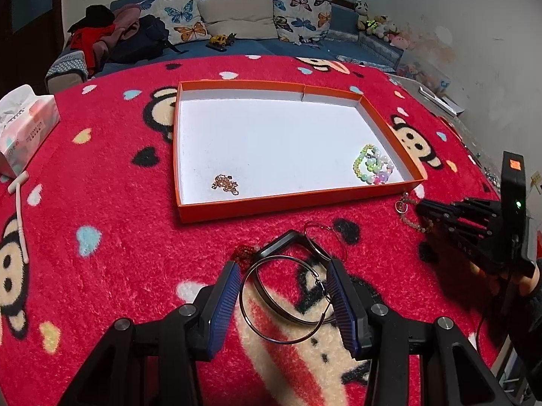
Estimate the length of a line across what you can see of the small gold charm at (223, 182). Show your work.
Actual size ≈ 2.3 cm
Endpoints: (214, 180), (237, 186)
Size in the image = √((237 - 214)² + (186 - 180)²) = 24 px
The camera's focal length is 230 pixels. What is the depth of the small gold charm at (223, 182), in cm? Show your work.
Distance = focal length · actual size / size in the image = 230 · 2.3 / 24 = 22.0 cm
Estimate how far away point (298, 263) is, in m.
0.196
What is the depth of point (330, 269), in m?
0.112
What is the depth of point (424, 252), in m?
0.240
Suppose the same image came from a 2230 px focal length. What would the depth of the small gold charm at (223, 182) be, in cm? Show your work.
Distance = focal length · actual size / size in the image = 2230 · 2.3 / 24 = 213.7 cm
